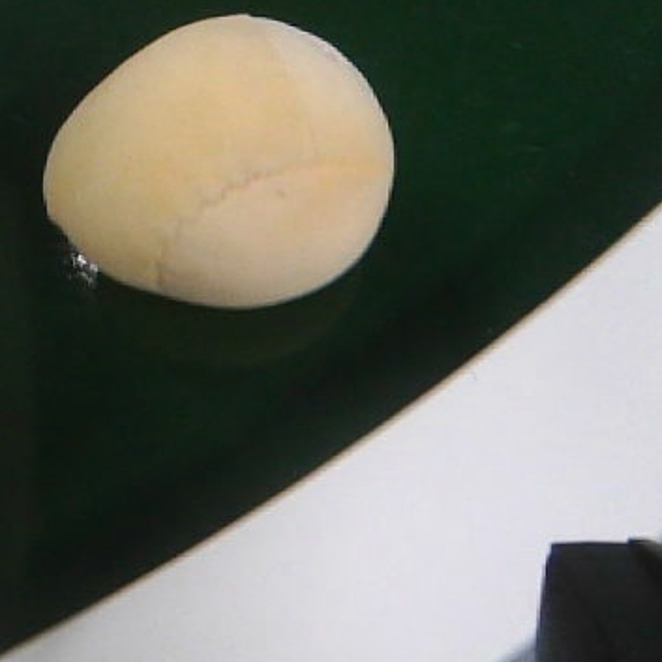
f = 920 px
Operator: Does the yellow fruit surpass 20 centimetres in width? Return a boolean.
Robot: False
